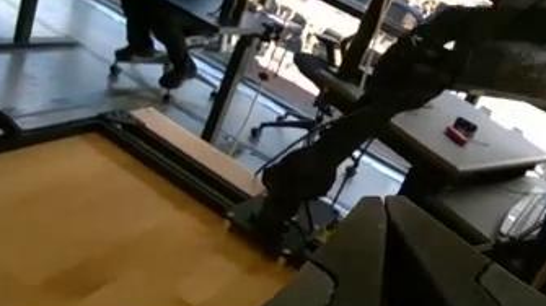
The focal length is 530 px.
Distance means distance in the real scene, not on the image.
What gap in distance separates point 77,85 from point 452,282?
10.686ft

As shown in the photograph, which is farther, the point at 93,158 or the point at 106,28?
the point at 106,28

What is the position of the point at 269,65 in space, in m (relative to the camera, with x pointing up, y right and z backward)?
(0.591, -0.013, -3.569)

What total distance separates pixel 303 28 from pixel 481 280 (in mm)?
3778

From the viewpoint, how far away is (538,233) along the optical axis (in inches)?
25.38

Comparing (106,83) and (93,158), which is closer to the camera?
(93,158)

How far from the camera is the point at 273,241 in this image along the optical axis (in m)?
0.84

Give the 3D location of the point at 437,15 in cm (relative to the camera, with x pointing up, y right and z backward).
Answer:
(15.4, 18.4, -56.7)

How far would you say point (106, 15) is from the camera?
4259mm

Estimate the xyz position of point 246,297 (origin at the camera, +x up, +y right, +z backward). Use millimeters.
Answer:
(-197, -33, -742)

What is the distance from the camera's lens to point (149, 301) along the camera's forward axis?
0.67m

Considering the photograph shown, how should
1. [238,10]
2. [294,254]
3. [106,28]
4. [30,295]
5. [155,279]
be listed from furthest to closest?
[106,28] → [238,10] → [294,254] → [155,279] → [30,295]

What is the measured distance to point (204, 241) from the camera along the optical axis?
2.669ft

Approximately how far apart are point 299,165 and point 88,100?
246.4 centimetres

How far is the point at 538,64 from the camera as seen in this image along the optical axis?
117.2 cm

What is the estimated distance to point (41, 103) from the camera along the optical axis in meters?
2.77

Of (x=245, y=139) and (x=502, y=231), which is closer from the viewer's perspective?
(x=502, y=231)

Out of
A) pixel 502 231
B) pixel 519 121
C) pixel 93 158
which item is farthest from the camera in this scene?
pixel 519 121

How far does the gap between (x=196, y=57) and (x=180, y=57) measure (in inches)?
20.91

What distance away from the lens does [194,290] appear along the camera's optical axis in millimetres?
716

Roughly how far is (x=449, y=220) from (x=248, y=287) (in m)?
0.50

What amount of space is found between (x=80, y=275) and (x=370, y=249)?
652mm

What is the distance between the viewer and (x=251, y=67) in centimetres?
338.6
